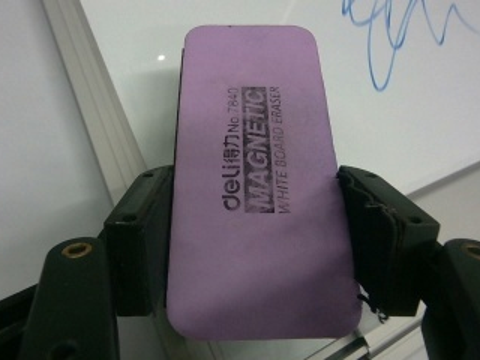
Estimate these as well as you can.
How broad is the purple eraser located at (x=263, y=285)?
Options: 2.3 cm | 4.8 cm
4.8 cm
